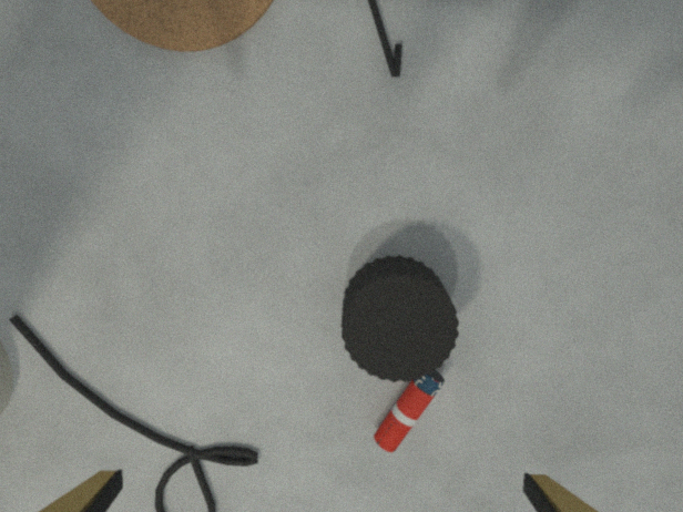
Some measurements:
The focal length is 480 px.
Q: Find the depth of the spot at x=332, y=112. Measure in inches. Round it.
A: 9 in
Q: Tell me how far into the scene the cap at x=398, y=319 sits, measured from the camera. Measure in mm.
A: 219 mm
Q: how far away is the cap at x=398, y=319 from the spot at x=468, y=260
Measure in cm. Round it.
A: 5 cm
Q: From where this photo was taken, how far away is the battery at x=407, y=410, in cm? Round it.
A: 25 cm
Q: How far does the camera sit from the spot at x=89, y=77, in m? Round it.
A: 0.22 m
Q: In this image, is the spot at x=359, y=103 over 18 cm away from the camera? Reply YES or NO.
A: YES
